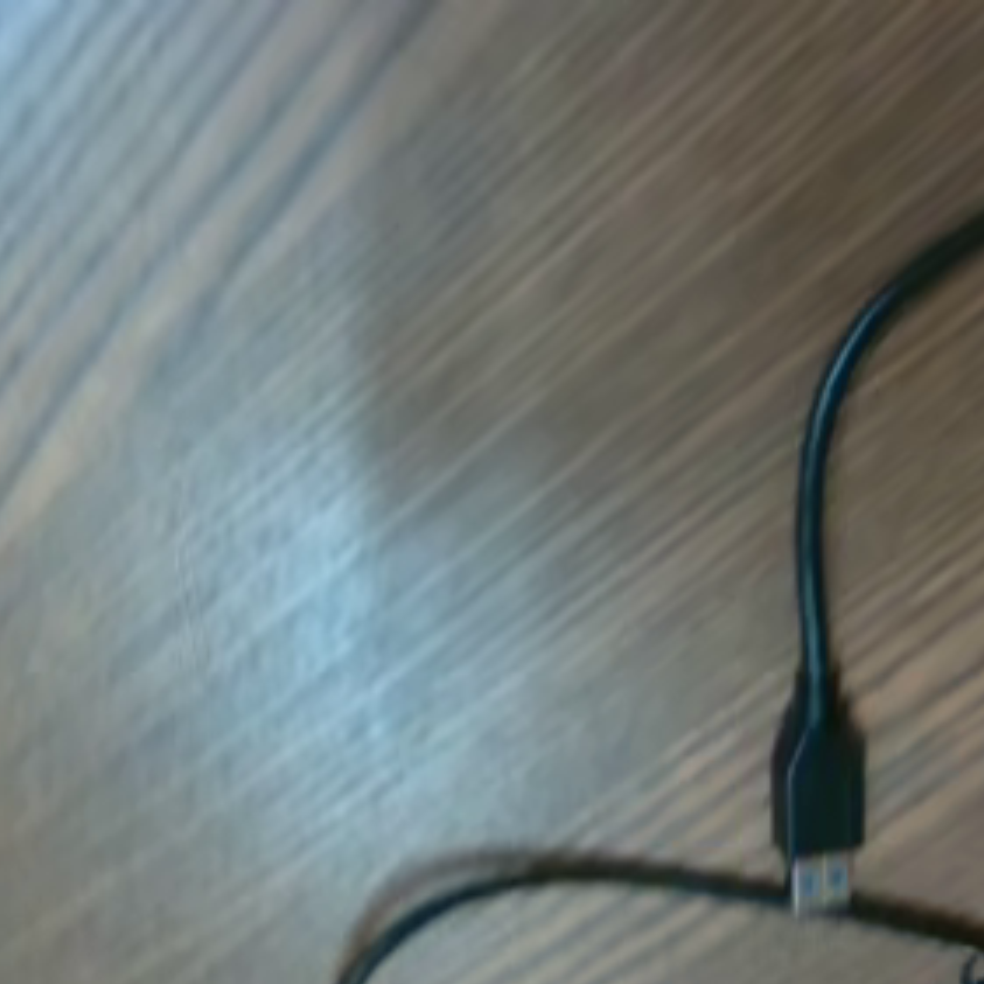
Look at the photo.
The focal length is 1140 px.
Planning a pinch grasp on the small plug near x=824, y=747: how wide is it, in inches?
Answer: roughly 0.7in
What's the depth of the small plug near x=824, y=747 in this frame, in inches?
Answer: roughly 8.7in
